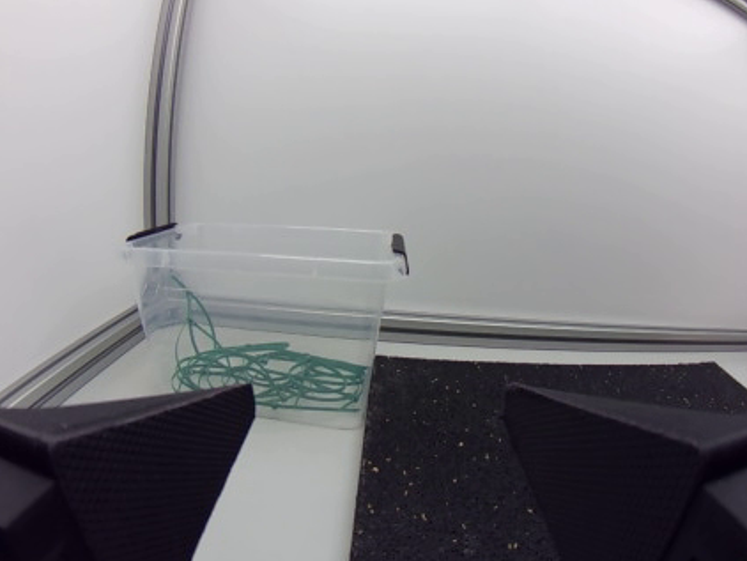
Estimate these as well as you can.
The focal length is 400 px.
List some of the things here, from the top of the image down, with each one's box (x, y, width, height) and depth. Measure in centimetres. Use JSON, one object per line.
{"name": "clear plastic bin", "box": [126, 225, 283, 203], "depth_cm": 34.2}
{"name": "green cable", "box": [172, 278, 196, 134], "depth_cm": 36.2}

